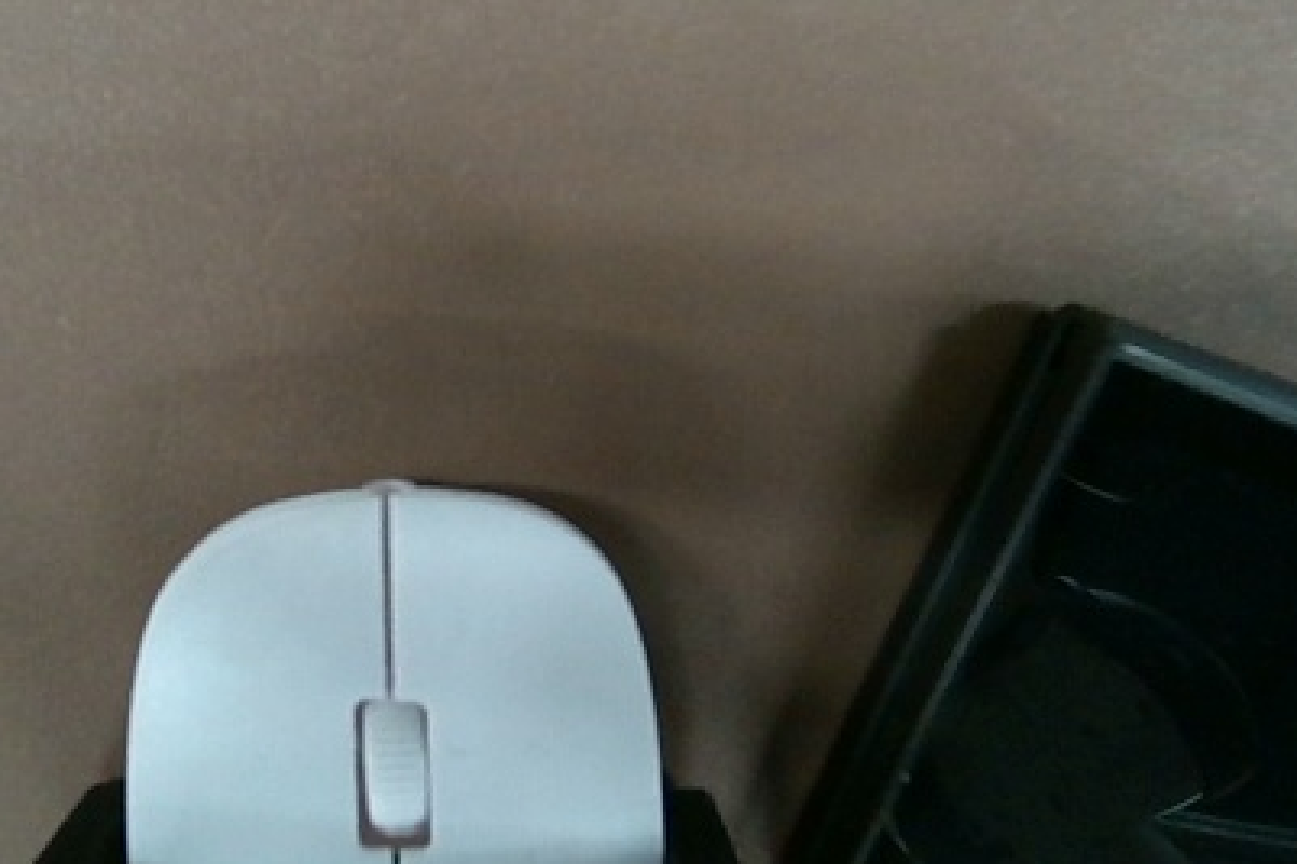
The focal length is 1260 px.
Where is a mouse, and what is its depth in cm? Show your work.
Position in the image: (396, 810)
Edges: (127, 831), (661, 831)
Size in pixels = 661 − 127 = 534 px
Actual size ≈ 5.7 cm
Distance = focal length × actual size ÷ size in pixels = 1260 × 5.7 ÷ 534 = 13.4 cm
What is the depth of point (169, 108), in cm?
13.0
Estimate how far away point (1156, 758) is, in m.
0.138
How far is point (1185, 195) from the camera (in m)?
0.136
